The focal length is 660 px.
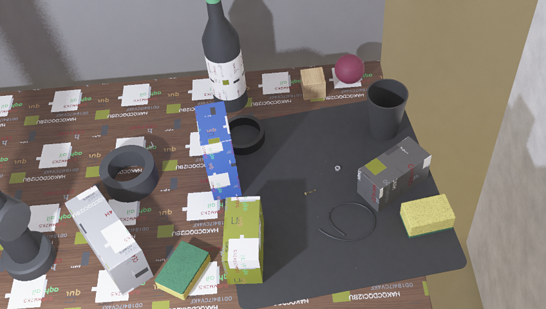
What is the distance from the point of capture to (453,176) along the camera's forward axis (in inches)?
94.70

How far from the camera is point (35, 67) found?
5.139 feet

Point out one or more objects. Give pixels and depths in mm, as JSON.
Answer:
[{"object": "box", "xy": [109, 240], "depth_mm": 1171}, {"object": "sponge", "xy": [183, 270], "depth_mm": 1203}]

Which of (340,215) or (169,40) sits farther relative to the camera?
(169,40)

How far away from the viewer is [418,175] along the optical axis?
50.66 inches

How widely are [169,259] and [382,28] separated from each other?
71.9 centimetres

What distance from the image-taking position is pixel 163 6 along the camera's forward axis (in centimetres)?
144.4

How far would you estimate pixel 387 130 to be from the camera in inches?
53.47

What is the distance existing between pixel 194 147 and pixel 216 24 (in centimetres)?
27.3

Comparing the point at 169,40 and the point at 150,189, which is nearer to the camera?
the point at 150,189

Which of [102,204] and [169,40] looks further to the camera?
[169,40]

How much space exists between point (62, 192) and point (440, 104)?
1688 millimetres

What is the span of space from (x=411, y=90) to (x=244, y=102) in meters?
1.368

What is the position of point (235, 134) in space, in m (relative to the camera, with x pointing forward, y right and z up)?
(1.430, -0.081, 0.042)

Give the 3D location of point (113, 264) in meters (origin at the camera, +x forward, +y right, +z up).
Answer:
(1.139, -0.274, -0.190)

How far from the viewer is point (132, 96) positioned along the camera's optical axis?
152.8 centimetres

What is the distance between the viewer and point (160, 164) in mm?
1396

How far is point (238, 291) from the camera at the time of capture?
1.198m
